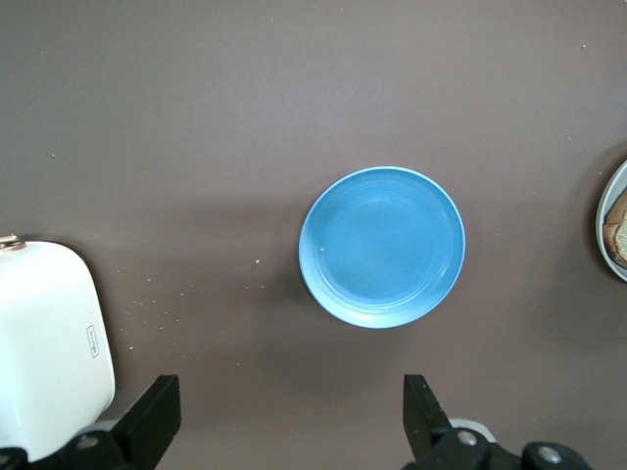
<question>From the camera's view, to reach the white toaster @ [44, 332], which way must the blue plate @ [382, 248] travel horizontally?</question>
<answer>Left.</answer>
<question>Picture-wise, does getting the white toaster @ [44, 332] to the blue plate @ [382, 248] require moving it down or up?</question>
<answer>Up.</answer>
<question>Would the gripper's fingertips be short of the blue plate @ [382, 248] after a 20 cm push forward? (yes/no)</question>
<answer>Yes.</answer>
